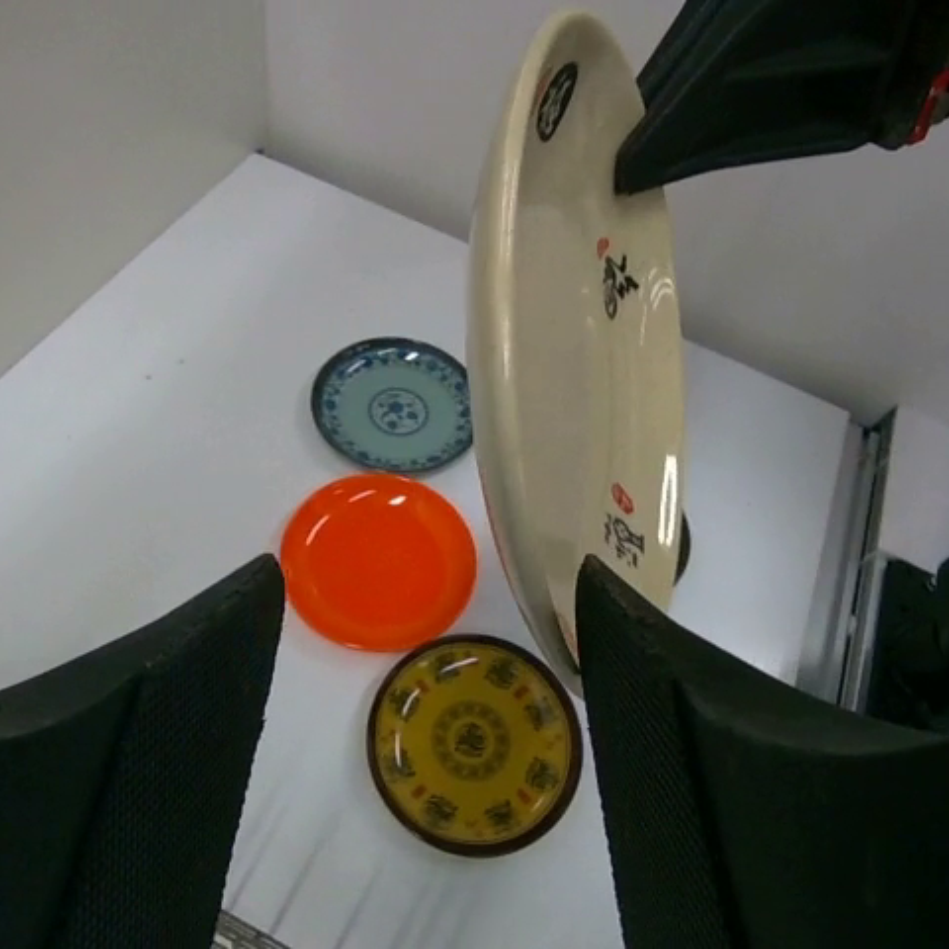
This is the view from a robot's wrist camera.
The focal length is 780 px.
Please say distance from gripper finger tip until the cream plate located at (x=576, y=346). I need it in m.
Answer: Close to 0.094m.
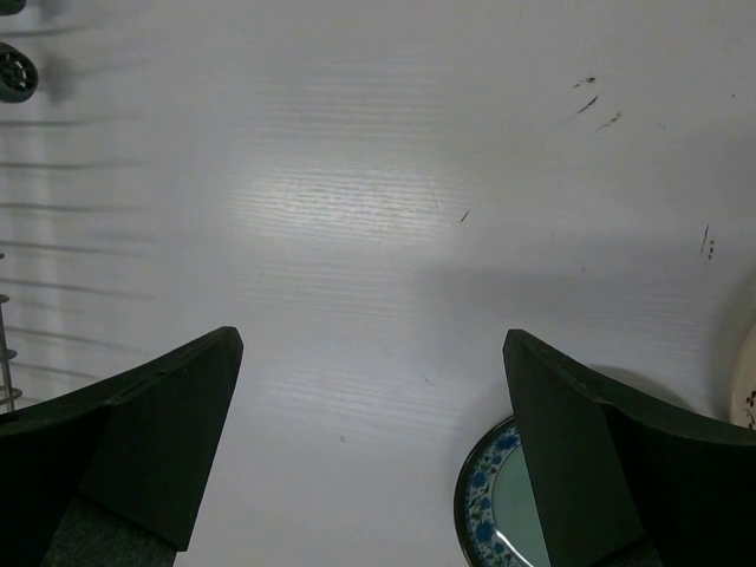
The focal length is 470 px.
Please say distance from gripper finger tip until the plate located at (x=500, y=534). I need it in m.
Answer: Close to 0.192m.
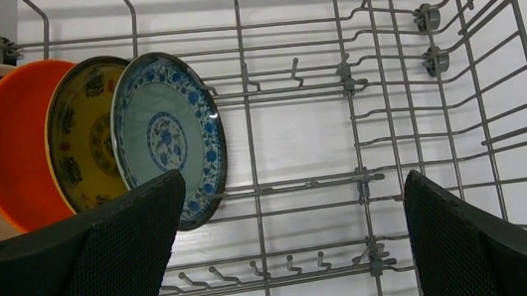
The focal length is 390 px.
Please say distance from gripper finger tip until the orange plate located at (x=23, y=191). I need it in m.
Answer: Close to 0.236m.
